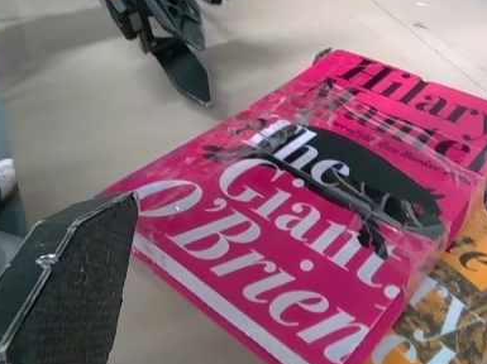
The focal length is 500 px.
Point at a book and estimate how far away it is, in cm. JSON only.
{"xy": [306, 214], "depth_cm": 27.0}
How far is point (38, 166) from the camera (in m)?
0.359
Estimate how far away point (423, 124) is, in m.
0.328
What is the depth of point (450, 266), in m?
0.287
